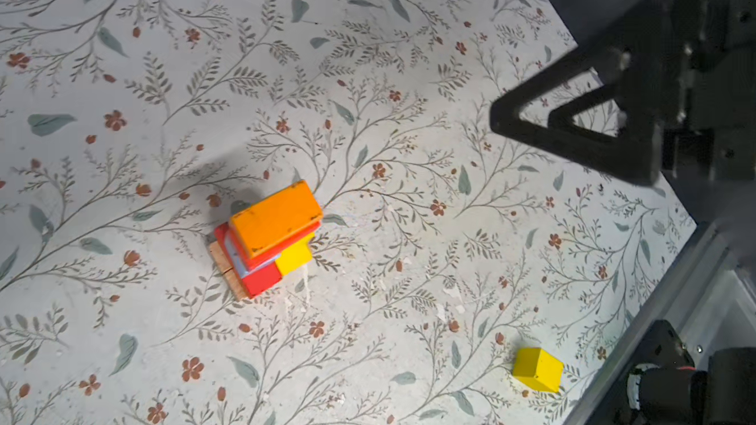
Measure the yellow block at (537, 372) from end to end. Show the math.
True size ~ 3.9 cm
Opposite edges: (533, 389), (543, 349)
Apparent size = sqrt((543 - 533)**2 + (389 - 349)**2) = 41 px
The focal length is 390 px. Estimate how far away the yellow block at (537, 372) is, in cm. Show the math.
Distance from the camera = focal length * true size / apparent size = 390 * 3.9 / 41 = 37.1 cm
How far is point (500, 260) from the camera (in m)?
0.43
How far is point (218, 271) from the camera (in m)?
0.32
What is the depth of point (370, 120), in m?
0.41
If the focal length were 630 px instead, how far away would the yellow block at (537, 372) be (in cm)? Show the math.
Distance from the camera = focal length * true size / apparent size = 630 * 3.9 / 41 = 59.9 cm
